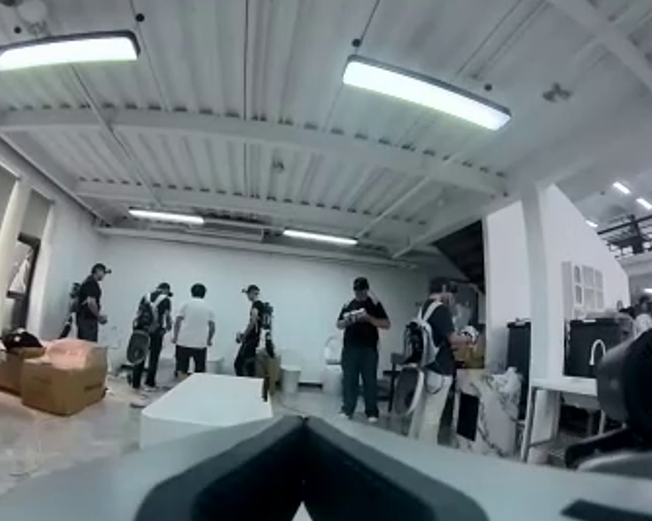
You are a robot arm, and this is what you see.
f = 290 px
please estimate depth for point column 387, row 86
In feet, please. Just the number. 5.4
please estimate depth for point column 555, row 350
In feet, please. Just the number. 7.3
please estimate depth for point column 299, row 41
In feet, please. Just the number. 5.5
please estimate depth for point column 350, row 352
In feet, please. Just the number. 11.0
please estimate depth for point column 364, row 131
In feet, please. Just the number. 8.5
